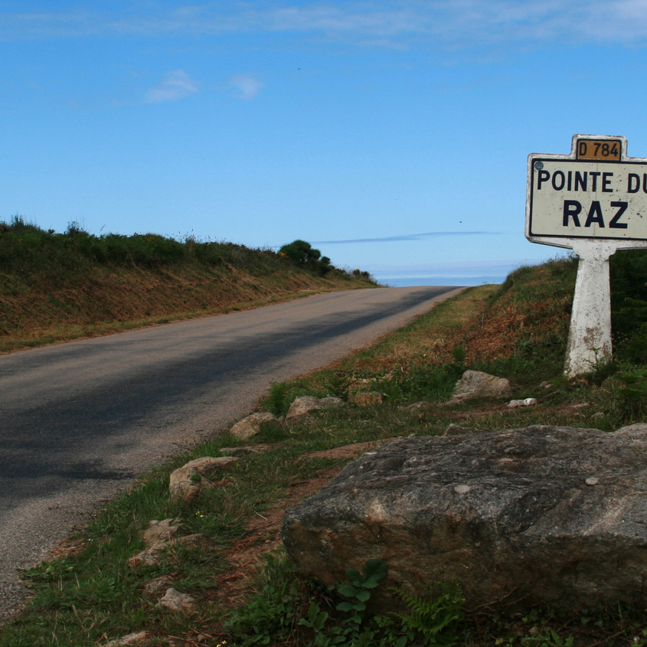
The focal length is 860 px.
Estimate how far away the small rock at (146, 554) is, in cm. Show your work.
Opposite edges: (129, 565), (168, 544)
Actual size: about 25.0 cm
Apparent size = sqrt((168 - 129)^2 + (565 - 544)^2) = 44 px
Distance from the camera = focal length * actual size / apparent size = 860 * 25.0 / 44 = 488.6 cm
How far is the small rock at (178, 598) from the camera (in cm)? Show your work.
Opposite edges: (162, 595), (193, 606)
Actual size: about 16.1 cm
Apparent size = sqrt((193 - 162)^2 + (606 - 595)^2) = 33 px
Distance from the camera = focal length * actual size / apparent size = 860 * 16.1 / 33 = 419.6 cm
